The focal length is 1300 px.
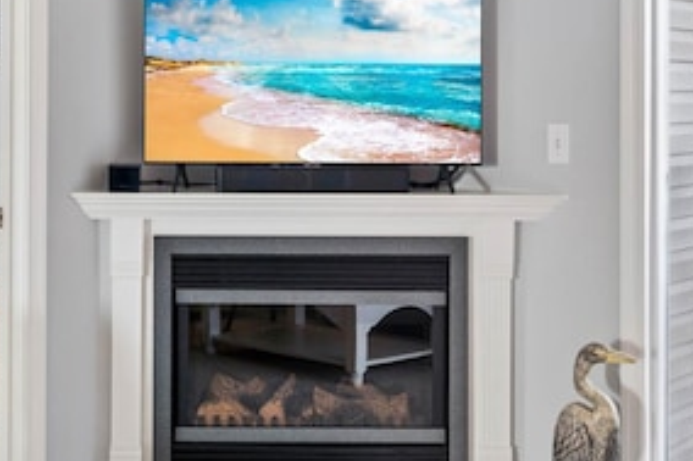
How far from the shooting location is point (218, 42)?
12.1 ft

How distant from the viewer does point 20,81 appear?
3.52 m

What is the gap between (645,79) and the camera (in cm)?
357

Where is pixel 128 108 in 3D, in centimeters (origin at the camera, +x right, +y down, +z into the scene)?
(-64, -36, 379)

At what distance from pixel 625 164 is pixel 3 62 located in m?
1.74

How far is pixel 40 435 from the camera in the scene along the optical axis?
3631 millimetres

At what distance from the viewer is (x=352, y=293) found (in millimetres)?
3772

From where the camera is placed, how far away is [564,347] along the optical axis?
377cm

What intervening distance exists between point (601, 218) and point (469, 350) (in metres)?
0.53

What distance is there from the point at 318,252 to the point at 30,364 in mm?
860

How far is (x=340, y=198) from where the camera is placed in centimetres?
363

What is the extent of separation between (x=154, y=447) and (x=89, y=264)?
563 millimetres

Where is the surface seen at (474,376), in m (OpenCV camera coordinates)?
(0.37, 0.42, 3.79)

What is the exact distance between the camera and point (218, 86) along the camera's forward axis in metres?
3.69

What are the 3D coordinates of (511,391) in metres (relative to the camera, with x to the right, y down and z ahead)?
(0.47, 0.46, 3.80)

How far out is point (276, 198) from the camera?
363 cm

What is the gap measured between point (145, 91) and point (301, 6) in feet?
1.68

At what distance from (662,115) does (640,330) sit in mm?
596
